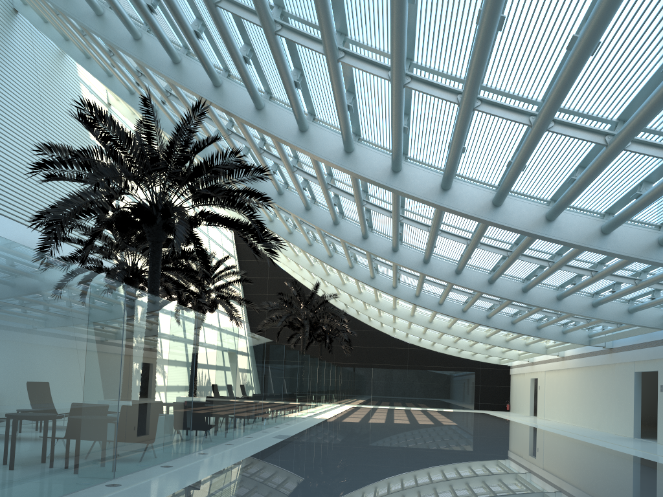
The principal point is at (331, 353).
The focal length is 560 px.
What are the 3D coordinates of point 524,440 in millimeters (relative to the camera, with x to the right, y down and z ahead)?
(5840, 2627, 17057)

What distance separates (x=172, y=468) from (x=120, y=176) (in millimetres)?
5027

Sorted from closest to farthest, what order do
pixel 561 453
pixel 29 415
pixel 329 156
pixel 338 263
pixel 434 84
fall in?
pixel 29 415 < pixel 434 84 < pixel 329 156 < pixel 561 453 < pixel 338 263

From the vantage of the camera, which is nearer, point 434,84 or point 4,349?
point 4,349

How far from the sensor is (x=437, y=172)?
10296 mm

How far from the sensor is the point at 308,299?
29.3m

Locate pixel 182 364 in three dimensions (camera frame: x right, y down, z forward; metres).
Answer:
(-2.61, 0.20, 9.90)

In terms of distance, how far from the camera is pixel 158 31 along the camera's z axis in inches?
390

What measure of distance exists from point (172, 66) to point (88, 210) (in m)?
3.22

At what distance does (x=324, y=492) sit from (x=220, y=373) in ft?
17.2

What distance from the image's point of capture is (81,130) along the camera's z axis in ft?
69.5

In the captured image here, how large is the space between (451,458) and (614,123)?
23.1ft

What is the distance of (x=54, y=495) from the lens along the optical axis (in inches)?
246

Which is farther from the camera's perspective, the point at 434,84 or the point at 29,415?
the point at 434,84

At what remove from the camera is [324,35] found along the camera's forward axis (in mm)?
6951

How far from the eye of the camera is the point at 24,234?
1647 cm

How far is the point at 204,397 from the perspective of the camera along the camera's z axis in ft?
36.5

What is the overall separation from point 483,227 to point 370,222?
5160 mm

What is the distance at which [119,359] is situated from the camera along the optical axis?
7.61 meters

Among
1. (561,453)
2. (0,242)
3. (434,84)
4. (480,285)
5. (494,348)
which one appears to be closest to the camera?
(0,242)

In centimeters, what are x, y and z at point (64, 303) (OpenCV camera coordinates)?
(-298, -56, 631)

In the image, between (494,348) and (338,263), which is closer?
(338,263)

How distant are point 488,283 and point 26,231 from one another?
13.5 meters
